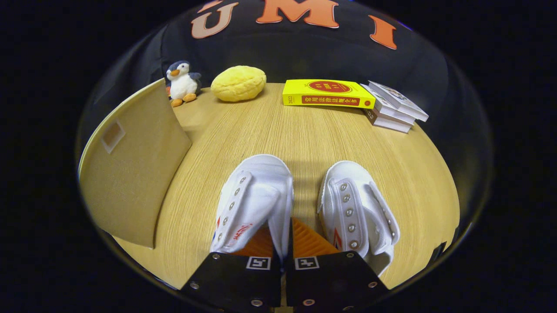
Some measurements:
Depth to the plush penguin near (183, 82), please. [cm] 34 centimeters.
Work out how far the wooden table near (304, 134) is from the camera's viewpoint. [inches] 11 inches.
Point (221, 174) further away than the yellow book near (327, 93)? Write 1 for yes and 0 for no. 0
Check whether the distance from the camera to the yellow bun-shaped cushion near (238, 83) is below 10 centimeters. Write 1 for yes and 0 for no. 0
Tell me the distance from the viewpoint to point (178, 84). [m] 0.34 meters.
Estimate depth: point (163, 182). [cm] 17 centimeters.
